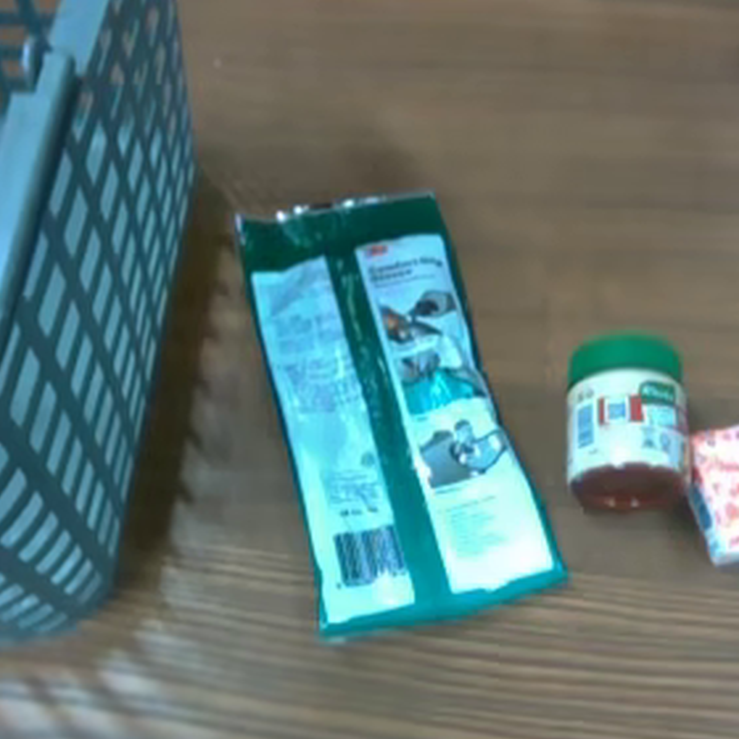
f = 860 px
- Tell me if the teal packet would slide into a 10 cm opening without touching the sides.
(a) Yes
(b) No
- b
